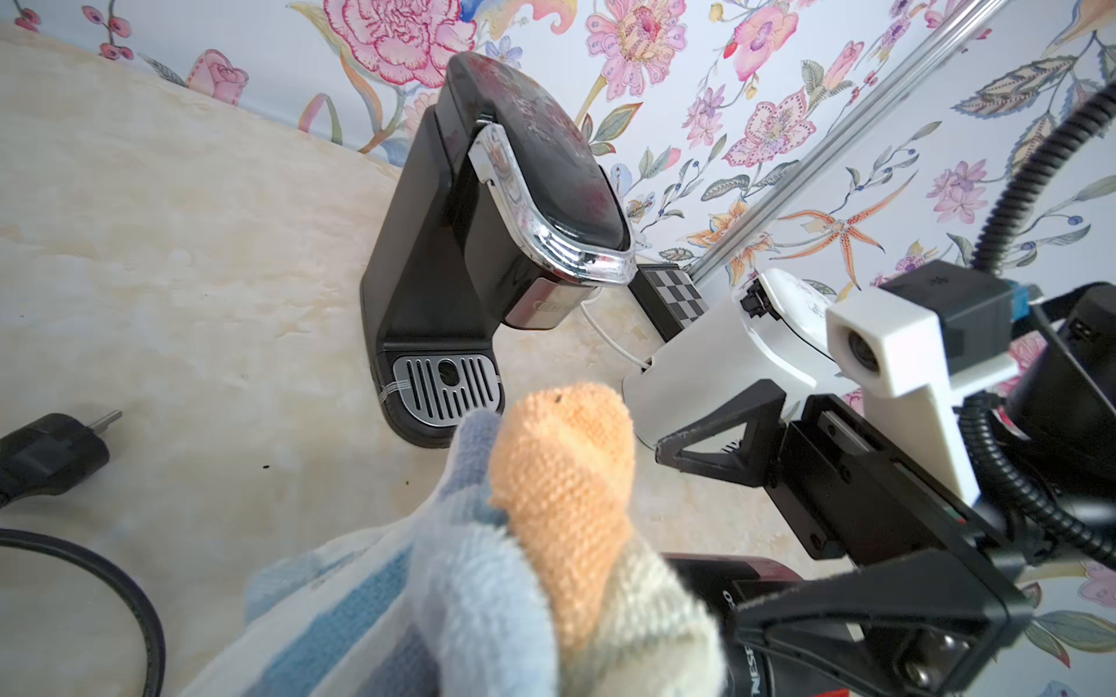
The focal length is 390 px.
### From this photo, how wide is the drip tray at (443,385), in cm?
6.6 cm

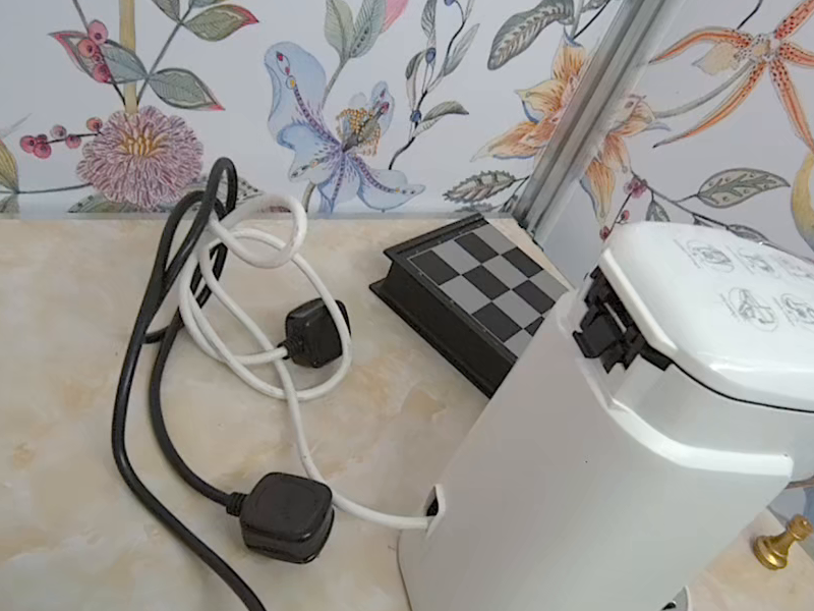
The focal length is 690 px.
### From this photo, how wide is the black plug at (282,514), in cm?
5.4 cm

